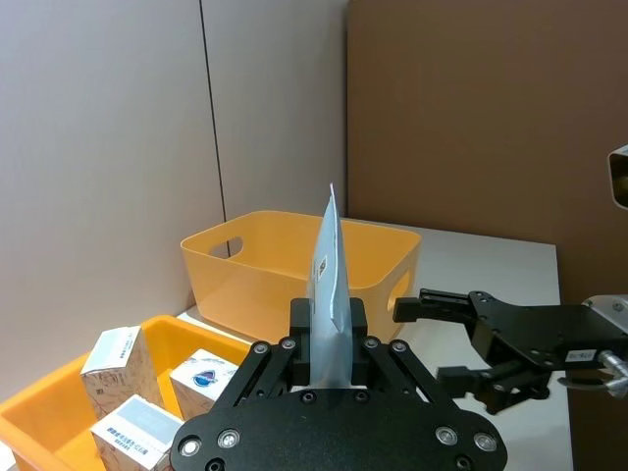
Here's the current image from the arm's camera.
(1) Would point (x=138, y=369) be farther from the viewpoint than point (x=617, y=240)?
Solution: No.
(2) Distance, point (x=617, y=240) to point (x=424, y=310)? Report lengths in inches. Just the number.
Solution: 26.5
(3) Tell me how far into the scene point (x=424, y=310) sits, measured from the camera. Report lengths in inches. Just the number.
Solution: 11.7
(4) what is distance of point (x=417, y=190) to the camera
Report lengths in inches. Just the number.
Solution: 36.3
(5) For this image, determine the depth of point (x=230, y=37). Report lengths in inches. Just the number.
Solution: 23.4
